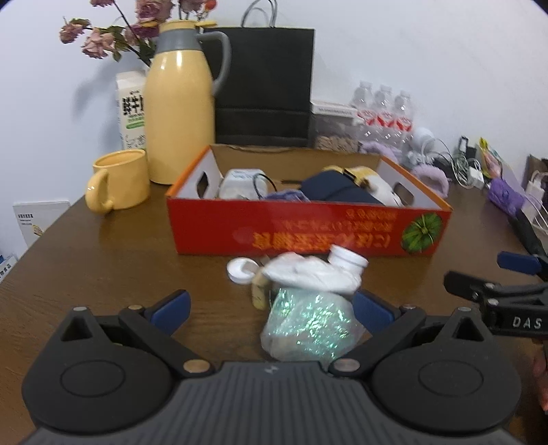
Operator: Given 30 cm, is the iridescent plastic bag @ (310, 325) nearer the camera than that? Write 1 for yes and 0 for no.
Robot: 1
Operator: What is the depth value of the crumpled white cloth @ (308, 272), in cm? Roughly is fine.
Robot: Estimated at 18 cm.
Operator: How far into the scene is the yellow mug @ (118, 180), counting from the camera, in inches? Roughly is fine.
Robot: 13 in from the camera.
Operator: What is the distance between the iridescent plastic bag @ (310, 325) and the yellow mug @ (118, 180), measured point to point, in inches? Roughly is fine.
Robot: My estimate is 14 in.
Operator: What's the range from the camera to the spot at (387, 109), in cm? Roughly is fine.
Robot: Looks like 60 cm.
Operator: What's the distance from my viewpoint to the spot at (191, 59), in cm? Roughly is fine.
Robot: The spot at (191, 59) sits about 35 cm away.
